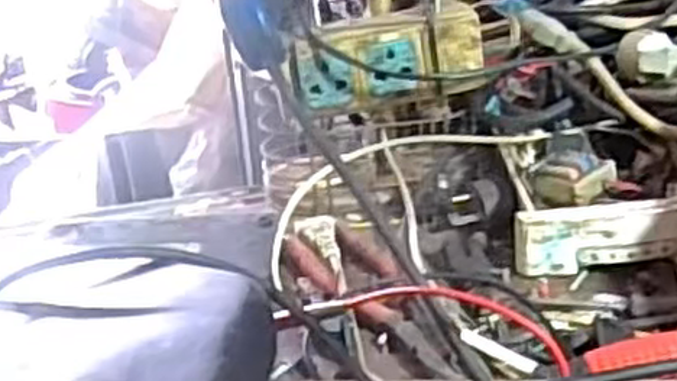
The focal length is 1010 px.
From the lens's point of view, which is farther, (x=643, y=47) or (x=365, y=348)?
(x=643, y=47)

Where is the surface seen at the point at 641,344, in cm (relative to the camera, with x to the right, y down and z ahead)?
(15.4, 7.8, 51.3)

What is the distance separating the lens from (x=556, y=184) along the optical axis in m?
0.64

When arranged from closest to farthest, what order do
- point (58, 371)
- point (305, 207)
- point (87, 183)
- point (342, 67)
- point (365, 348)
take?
point (58, 371) → point (365, 348) → point (342, 67) → point (305, 207) → point (87, 183)

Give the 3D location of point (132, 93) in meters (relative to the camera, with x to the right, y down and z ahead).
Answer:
(-0.457, -0.215, 2.253)

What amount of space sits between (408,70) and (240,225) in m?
0.16

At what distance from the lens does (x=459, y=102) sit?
0.73 meters

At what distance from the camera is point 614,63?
0.70 metres

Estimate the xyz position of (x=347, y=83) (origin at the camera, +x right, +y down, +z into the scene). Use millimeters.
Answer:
(6, -68, 643)

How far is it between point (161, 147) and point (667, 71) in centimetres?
146.7

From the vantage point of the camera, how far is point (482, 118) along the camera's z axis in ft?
2.39

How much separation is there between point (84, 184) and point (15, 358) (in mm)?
1684

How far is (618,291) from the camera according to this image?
62.1 cm

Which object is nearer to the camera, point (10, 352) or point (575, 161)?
point (10, 352)

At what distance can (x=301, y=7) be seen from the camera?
2.097 ft

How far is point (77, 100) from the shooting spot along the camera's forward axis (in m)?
2.46

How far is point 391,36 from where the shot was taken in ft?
2.11

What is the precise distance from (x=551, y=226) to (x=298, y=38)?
0.643 feet

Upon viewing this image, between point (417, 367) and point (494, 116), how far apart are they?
23.2 centimetres

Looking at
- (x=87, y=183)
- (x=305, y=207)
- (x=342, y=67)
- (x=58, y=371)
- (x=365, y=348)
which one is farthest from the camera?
(x=87, y=183)

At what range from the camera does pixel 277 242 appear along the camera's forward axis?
664 millimetres

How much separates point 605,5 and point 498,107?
0.12 m

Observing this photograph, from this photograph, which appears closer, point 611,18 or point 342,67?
point 342,67
